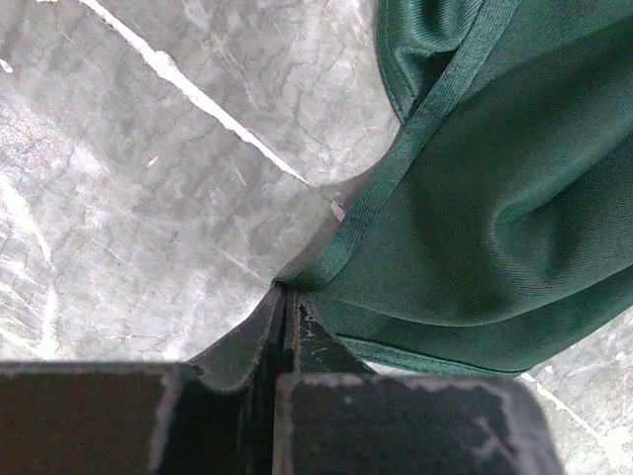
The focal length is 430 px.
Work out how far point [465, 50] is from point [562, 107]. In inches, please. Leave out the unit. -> 1.4
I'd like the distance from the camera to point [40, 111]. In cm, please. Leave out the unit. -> 11.9
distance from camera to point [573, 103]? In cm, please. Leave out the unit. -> 12.9
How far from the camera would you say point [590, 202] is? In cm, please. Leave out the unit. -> 14.0
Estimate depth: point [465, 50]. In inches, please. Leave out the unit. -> 5.0
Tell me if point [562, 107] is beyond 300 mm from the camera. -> no
